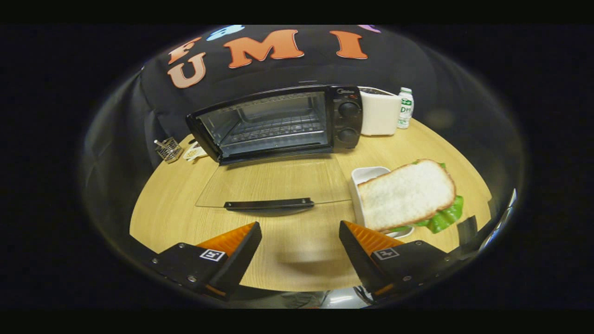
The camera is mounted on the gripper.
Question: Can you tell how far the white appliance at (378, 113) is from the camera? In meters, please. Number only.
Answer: 0.33

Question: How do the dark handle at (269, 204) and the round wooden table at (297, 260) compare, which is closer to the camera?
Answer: round wooden table

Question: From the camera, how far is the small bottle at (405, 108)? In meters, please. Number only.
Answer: 0.35

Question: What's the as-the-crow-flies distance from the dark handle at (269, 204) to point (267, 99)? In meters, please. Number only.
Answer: 0.22

